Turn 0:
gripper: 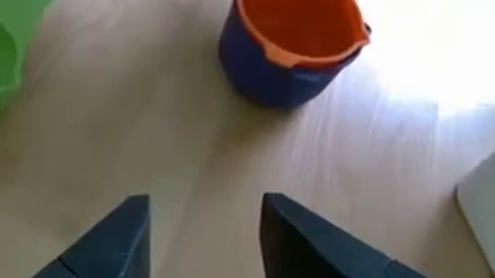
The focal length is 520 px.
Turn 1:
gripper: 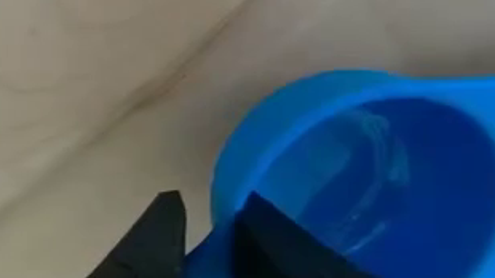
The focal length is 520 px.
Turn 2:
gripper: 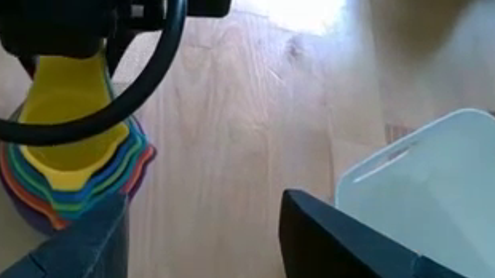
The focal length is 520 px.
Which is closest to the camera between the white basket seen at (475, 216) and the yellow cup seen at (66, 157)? the yellow cup
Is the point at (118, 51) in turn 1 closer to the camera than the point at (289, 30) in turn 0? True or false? true
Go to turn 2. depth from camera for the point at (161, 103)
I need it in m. 0.372 m
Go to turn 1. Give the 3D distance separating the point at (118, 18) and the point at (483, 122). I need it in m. 0.076 m
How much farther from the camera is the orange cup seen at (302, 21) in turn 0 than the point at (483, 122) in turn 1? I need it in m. 0.215 m
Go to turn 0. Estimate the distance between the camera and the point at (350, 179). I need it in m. 0.339 m
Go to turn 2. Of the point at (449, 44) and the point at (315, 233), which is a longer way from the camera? the point at (449, 44)
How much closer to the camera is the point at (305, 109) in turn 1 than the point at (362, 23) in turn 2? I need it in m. 0.368 m
